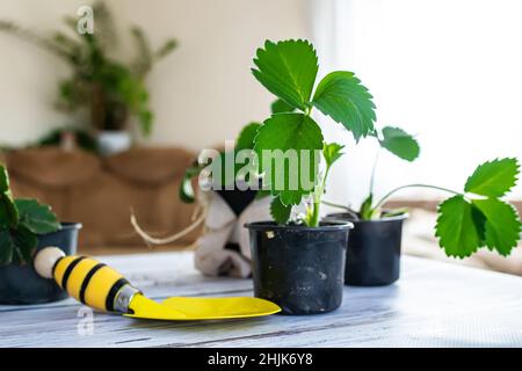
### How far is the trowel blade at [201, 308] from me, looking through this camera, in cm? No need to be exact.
Approx. 91 cm

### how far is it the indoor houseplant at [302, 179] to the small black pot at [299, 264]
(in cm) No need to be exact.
Approx. 11 cm

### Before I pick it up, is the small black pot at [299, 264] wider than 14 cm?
Nope

